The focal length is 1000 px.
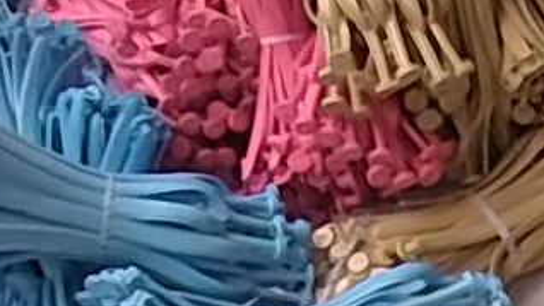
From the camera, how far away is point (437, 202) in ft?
1.826

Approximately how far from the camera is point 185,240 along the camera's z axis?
50.8 centimetres

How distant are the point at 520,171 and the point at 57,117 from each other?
0.263 metres

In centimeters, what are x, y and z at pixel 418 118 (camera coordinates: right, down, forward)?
(8.1, -1.9, 54.9)

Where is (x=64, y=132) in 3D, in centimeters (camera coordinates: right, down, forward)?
(-11.5, -1.1, 56.1)

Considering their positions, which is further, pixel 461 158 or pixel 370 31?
pixel 461 158

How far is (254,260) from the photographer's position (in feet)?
1.735

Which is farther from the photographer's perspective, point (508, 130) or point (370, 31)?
point (508, 130)

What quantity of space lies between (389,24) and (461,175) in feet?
0.388

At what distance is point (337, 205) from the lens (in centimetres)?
57.8

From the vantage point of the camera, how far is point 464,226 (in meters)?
0.542

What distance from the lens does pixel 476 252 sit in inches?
21.28

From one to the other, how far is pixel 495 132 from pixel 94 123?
0.226 metres

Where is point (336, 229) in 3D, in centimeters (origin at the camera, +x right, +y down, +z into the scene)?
(3.5, 4.2, 54.6)

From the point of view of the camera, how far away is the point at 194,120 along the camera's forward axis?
1.906ft

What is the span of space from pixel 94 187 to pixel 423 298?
0.174 m

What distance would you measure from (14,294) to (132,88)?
0.148 meters

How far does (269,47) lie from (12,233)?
7.14 inches

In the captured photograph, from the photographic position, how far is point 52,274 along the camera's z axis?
51.2 cm

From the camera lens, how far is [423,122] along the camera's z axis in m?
0.550

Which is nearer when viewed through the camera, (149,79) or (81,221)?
(81,221)
